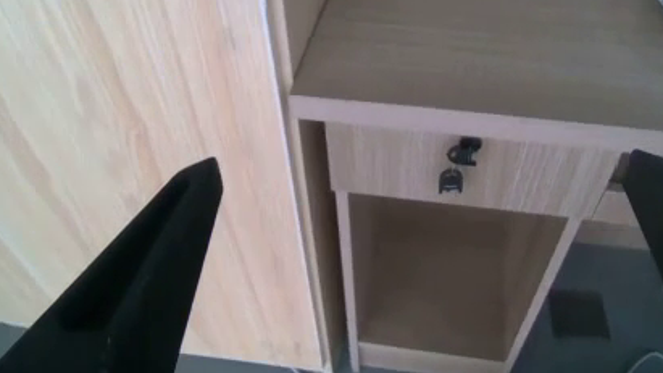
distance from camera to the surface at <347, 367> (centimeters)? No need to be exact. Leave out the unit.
103
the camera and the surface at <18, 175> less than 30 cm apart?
No
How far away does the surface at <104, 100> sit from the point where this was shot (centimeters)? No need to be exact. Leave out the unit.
55
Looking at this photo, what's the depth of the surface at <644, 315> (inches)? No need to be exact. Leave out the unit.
41
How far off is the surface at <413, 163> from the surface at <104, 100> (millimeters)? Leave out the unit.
323
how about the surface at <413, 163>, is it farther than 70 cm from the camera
No
